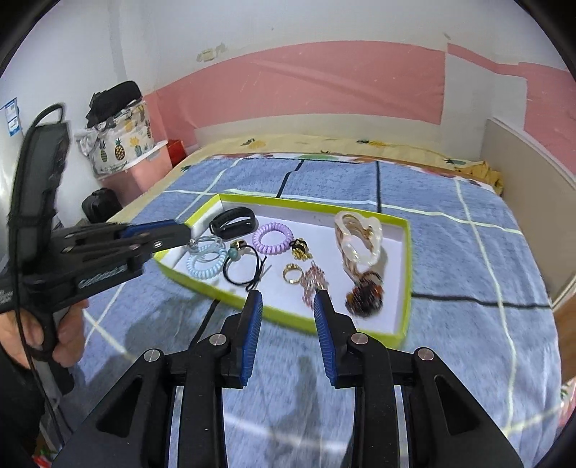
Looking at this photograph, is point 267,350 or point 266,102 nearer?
point 267,350

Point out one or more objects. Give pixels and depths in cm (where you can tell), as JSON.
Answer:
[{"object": "pineapple-print bag", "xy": [119, 144], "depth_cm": 94.4}, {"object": "gold ring", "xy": [292, 274]}, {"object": "black band", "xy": [234, 218]}, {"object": "purple coil tie", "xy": [273, 238]}, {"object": "teal bead", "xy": [234, 255], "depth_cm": 25.9}, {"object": "beige board", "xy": [533, 194]}]

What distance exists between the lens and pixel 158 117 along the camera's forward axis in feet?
4.79

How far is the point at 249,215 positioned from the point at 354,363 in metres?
0.27

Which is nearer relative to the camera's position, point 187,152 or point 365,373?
point 365,373

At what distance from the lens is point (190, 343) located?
7.38 inches

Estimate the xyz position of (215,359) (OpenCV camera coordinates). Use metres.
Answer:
(-0.025, 0.041, 0.067)

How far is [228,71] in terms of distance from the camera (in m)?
1.11

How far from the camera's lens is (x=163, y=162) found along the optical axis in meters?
1.28

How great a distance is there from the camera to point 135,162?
1.06 meters

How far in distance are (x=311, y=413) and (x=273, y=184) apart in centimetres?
34.1

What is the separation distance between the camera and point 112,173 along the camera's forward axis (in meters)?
1.05

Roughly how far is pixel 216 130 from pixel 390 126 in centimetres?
121.0

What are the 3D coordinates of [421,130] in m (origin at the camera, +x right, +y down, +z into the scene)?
(0.776, -0.640, 0.985)

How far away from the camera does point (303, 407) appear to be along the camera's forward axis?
0.14 m

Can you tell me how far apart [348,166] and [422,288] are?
0.26 m

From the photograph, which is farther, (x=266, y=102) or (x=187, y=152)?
(x=187, y=152)

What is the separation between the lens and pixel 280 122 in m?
1.28
